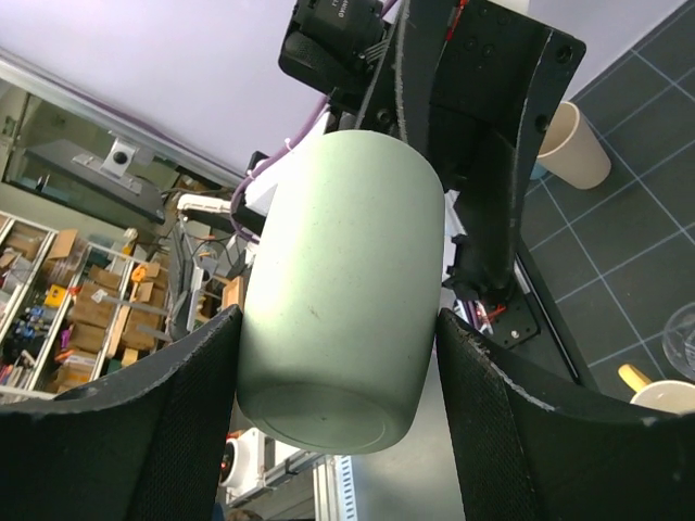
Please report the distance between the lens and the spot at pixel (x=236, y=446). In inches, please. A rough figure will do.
41 in
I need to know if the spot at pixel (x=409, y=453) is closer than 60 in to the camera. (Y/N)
Y
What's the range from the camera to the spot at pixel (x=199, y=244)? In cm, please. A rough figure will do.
88 cm
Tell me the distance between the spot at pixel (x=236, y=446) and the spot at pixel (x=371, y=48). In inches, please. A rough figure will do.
40 in
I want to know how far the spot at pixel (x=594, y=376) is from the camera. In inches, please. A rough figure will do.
21 in
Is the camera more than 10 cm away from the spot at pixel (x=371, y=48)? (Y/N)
Y
